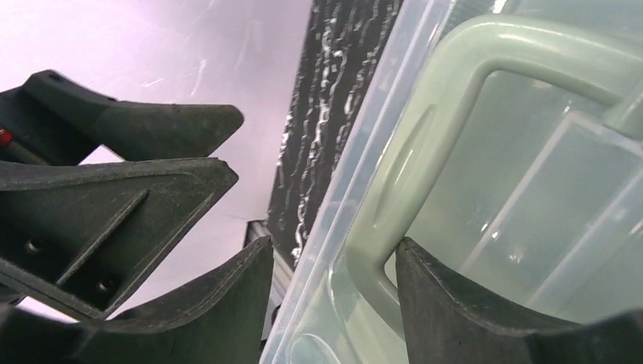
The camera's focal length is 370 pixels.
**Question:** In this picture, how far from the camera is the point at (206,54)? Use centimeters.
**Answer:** 56.1 cm

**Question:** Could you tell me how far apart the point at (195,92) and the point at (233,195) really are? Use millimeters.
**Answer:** 200 mm

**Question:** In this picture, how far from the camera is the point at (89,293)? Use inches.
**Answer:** 6.0 in

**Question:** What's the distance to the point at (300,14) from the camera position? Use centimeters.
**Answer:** 59.6 cm

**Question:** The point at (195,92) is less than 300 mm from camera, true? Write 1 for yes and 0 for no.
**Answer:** 0

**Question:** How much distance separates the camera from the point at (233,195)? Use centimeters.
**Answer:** 69.2 cm

